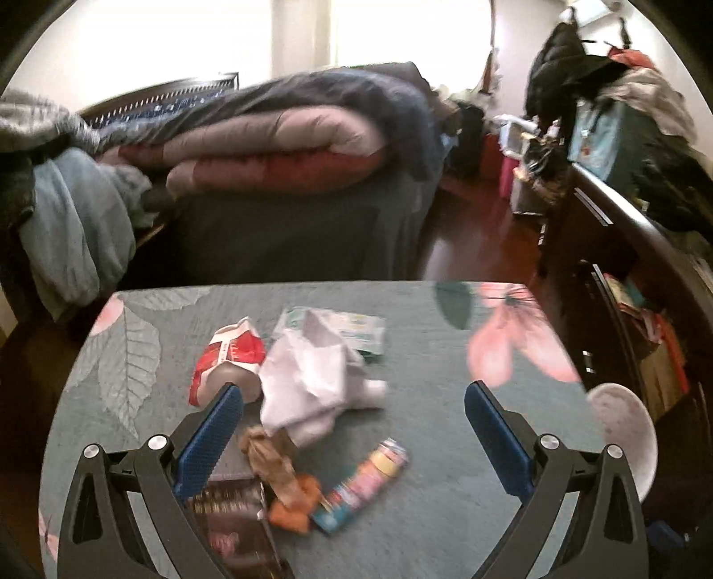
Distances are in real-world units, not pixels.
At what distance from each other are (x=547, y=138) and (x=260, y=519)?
2009 mm

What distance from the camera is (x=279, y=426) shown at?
0.130 metres

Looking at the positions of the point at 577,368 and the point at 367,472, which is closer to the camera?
the point at 367,472

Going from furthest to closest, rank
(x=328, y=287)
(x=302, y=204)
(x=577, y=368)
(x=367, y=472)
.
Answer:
(x=577, y=368) > (x=302, y=204) > (x=328, y=287) > (x=367, y=472)

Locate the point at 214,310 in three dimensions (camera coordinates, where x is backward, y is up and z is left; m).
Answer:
(-0.266, -0.005, 0.147)

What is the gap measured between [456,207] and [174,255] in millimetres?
1746

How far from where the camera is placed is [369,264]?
1.711 feet

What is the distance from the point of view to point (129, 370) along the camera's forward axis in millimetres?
203

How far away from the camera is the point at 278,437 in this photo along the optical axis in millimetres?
136

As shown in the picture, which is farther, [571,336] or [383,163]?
[571,336]

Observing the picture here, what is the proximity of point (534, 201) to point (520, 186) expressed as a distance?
140 mm

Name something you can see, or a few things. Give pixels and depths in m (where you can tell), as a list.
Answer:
- colourful candy tube [363,486]: 0.146 m
- dark packet [232,521]: 0.109 m
- crumpled white paper [312,379]: 0.147 m
- dark sideboard [624,250]
- brown wrapper [268,459]: 0.128 m
- grey floral tablecloth [424,468]: 0.162 m

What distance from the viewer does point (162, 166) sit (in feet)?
1.800

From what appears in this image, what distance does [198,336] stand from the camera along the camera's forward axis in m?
0.241

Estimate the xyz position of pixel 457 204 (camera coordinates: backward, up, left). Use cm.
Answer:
(-179.7, 74.6, -76.8)

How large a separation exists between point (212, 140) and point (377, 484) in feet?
2.103

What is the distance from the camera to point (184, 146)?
48.3 centimetres

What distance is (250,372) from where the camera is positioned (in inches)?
6.82
